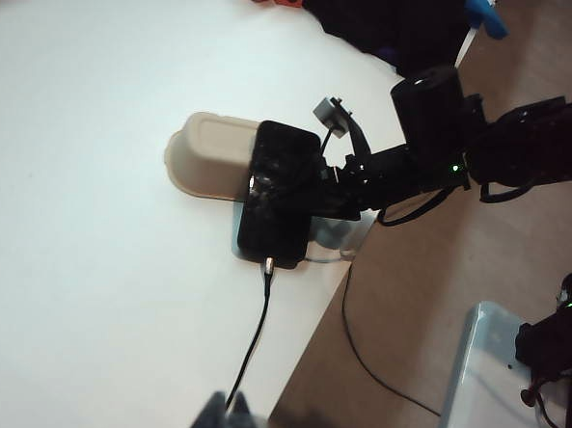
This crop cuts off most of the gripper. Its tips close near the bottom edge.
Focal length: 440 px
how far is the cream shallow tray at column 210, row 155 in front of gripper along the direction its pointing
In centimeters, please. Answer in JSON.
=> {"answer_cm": 42.5}
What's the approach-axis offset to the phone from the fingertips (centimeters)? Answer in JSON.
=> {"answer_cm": 38.8}
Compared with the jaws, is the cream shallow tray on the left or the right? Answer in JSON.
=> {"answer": "left"}
